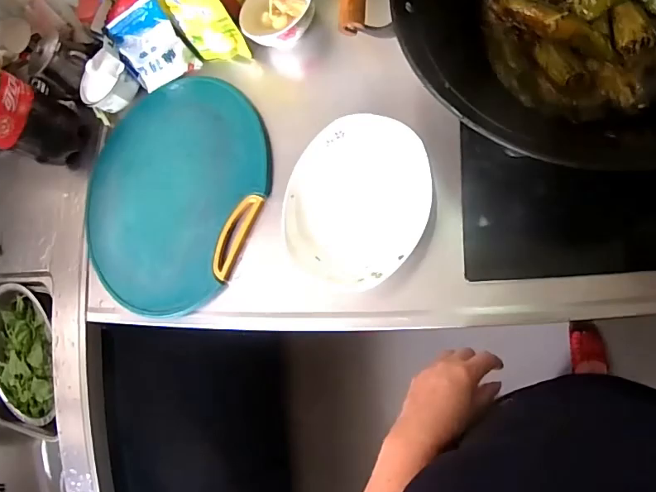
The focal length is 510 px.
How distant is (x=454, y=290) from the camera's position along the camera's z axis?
57.0 centimetres

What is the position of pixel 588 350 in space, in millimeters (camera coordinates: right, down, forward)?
(639, 274, 1138)

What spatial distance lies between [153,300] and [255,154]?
256mm

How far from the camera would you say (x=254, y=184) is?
0.68m

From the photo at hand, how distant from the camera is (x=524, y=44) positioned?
48.4 cm

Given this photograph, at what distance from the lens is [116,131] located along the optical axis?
0.81 metres

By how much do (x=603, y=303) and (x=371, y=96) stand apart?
0.42m

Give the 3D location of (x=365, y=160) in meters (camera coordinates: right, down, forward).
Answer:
(0.044, -0.102, 0.600)

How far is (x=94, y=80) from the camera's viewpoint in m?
0.75

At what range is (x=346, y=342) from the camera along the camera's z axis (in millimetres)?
1167

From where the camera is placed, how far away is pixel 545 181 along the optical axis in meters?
0.53

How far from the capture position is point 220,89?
2.398 ft

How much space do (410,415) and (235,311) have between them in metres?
0.30

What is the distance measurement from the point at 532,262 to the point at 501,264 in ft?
0.12

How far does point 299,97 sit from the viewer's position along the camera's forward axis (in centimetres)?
71.0

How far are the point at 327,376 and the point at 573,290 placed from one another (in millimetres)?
792

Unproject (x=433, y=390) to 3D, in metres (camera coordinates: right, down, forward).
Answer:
(0.095, 0.138, 0.465)
